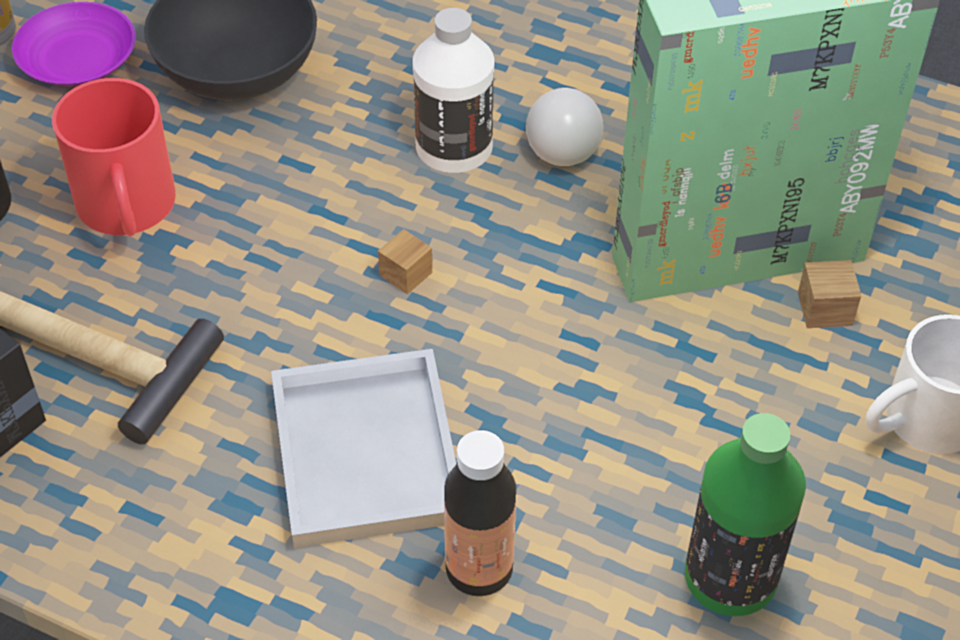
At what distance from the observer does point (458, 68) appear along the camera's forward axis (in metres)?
1.35

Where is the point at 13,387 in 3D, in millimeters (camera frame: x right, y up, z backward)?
(-343, -50, -1208)

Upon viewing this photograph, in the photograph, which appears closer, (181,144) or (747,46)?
(747,46)

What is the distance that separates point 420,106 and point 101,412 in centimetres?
36.9

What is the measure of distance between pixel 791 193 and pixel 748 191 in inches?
1.50

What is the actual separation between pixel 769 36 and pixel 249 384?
0.48 metres

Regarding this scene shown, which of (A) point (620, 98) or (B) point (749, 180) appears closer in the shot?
(B) point (749, 180)

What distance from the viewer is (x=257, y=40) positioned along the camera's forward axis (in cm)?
152.8

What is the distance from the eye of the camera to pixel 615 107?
148.2 centimetres

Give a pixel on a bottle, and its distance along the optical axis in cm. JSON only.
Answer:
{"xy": [479, 517], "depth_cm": 108.8}

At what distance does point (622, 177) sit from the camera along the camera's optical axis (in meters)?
1.29

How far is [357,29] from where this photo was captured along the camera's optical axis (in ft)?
5.07

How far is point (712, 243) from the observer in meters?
1.30

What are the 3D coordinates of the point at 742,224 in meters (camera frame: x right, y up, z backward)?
(0.207, 0.075, -1.294)

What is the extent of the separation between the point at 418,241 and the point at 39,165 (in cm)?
35.4

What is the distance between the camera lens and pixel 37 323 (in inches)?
50.85

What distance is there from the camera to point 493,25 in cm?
155.0

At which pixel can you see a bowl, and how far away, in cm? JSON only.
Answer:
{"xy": [73, 43], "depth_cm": 152.5}

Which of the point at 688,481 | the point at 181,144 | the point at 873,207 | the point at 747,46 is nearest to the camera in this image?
the point at 747,46
